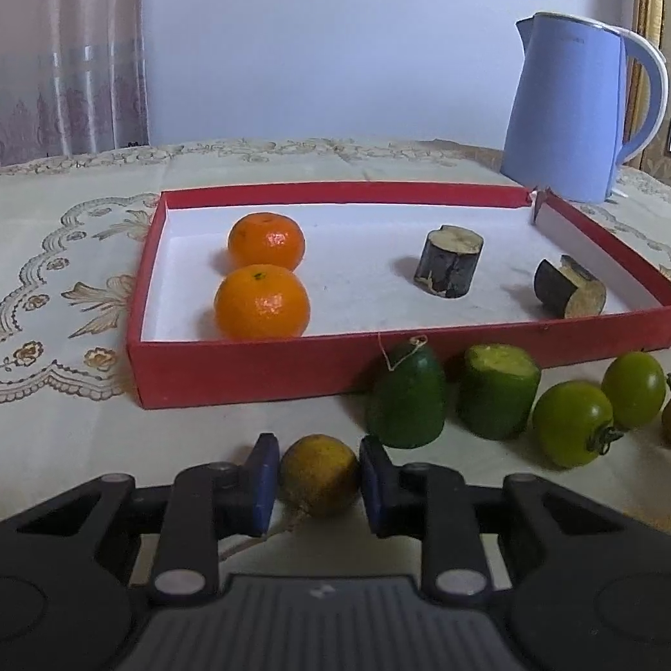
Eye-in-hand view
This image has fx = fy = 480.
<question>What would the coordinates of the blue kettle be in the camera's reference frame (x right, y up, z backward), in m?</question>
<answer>(0.289, 0.239, -0.482)</answer>
